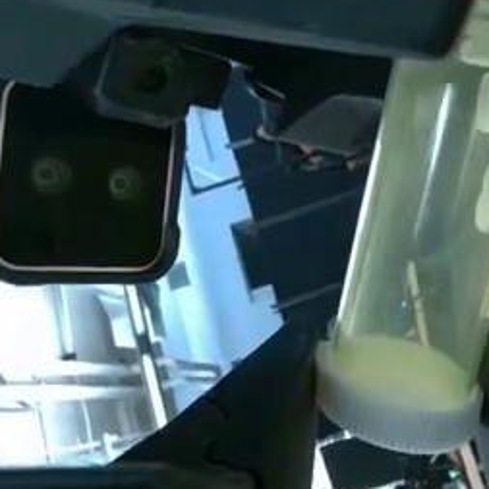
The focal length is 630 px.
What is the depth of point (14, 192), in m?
0.139
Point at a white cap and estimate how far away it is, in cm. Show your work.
Location: (399, 397)
Opposite edges: (398, 341), (398, 451)
Size in the image = 451 - 341 = 110 px
Physical size ≈ 1.5 cm
Distance = focal length * physical size / size in the image = 630 * 1.5 / 110 = 8.6 cm
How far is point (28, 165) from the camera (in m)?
0.140
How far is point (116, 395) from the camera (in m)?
3.664
